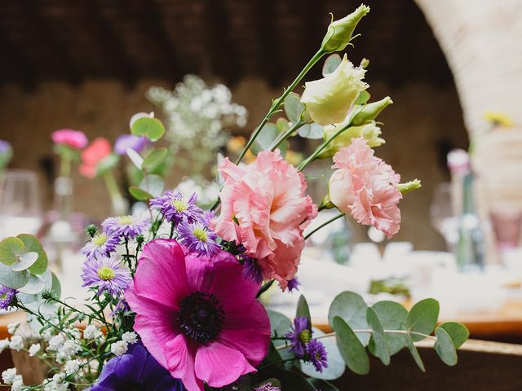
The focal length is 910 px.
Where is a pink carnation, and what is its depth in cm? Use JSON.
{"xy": [265, 213], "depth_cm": 42.5}
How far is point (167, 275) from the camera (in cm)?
43.6
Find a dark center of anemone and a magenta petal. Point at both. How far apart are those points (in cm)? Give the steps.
Dark center of anemone: pixel (201, 317), depth: about 44.6 cm
Magenta petal: pixel (162, 273), depth: about 43.4 cm
Offset in the image plane: about 2.9 cm
Depth offset = 44.6 - 43.4 = 1.2 cm
Straight-line distance = sqrt(offset in the image plane^2 + depth offset^2) = sqrt(2.9^2 + 1.2^2) = 3.1 cm
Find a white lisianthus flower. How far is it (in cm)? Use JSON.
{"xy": [333, 94], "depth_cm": 45.1}
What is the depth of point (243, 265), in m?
0.446
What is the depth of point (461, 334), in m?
0.485
